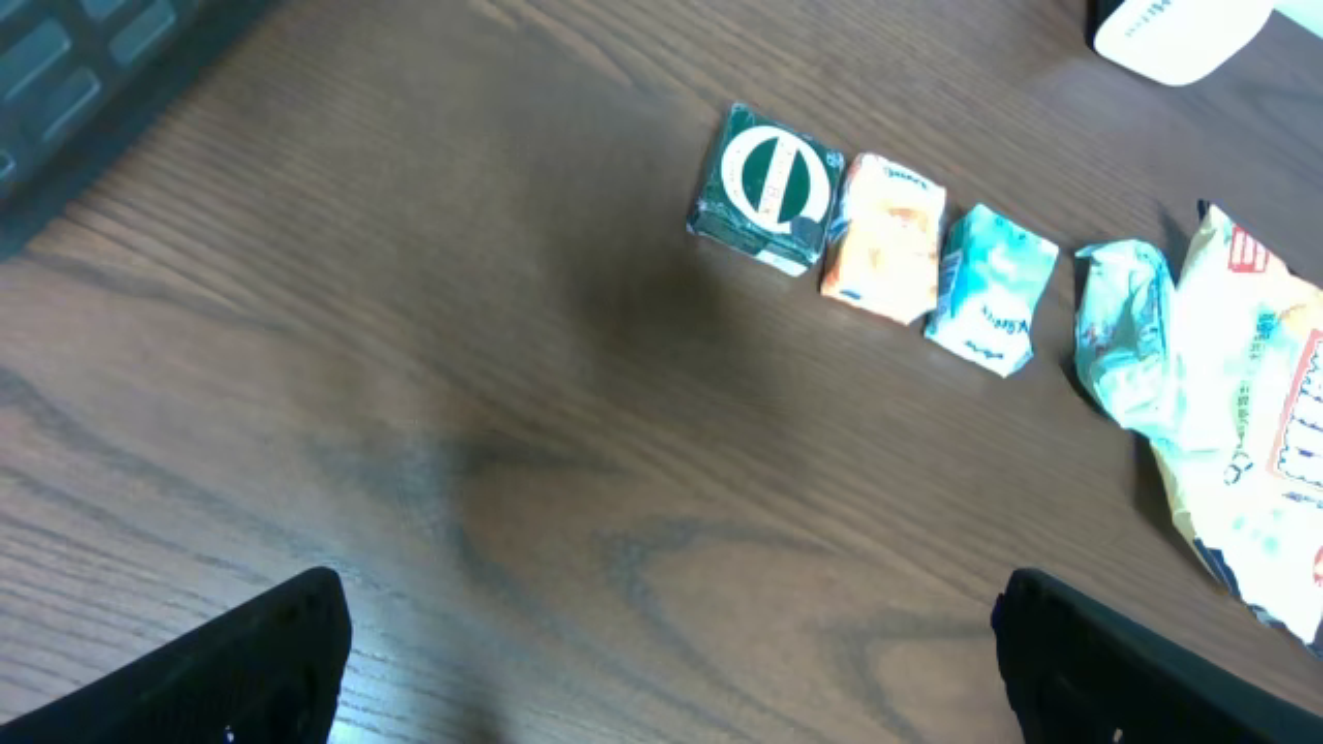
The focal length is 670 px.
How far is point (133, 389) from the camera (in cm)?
24.2
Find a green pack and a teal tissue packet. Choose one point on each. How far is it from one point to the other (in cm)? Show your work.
Green pack: pixel (765, 203), depth ≈ 30.9 cm
Teal tissue packet: pixel (999, 259), depth ≈ 33.2 cm
Gap across the image ≈ 12.2 cm
Depth gap = 33.2 − 30.9 = 2.3 cm
Distance = √(gap across the image² + depth gap²) = √(12.2² + 2.3²) = 12.4 cm
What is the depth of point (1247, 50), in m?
0.490
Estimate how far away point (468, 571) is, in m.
0.258
